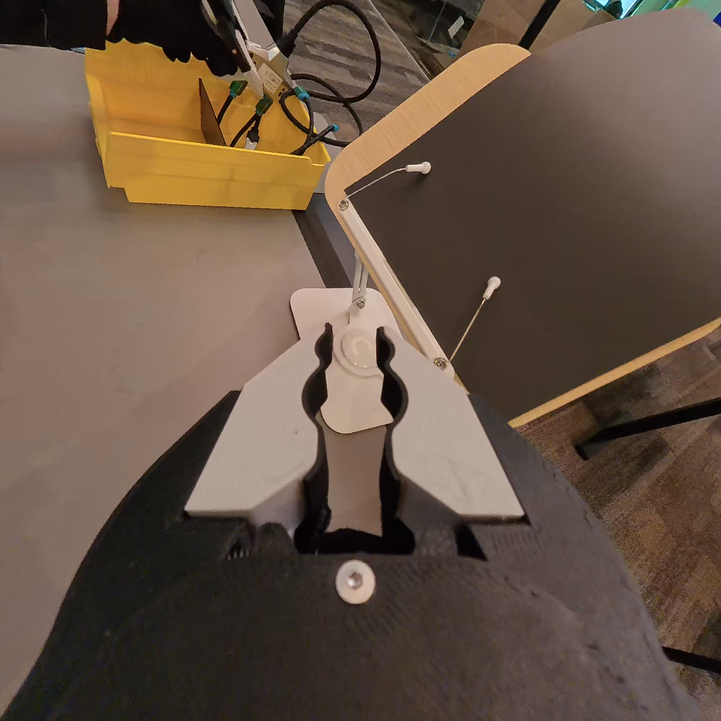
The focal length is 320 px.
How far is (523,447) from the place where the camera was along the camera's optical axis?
0.258ft

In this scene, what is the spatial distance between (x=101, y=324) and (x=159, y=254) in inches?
4.85

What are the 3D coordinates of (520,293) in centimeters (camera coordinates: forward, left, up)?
(28.6, -14.1, 5.9)

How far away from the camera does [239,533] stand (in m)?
0.06

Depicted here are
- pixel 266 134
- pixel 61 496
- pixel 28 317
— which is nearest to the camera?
pixel 61 496

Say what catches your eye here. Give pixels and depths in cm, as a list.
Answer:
- bin (212, 173): 44.2 cm
- grey table (137, 310): 37.8 cm
- switch (270, 72): 49.6 cm
- white bracket (315, 306): 47.9 cm
- black partition (209, 115): 49.5 cm
- dark divider panel (572, 186): 28.7 cm

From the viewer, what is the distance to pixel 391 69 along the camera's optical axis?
287.9 centimetres

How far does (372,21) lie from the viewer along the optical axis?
327.0cm

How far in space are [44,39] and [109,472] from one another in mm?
431

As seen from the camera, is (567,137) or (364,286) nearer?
(567,137)

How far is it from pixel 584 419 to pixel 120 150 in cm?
206.7

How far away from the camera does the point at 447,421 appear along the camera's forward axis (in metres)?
0.09

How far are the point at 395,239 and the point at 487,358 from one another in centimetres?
14.8

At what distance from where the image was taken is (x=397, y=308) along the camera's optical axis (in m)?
0.30

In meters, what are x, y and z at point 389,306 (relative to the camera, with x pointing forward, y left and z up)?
(0.313, -0.029, 0.053)

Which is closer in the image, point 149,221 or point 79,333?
point 79,333

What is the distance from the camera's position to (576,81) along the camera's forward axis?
303mm

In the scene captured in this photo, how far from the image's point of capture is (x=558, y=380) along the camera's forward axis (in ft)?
0.88
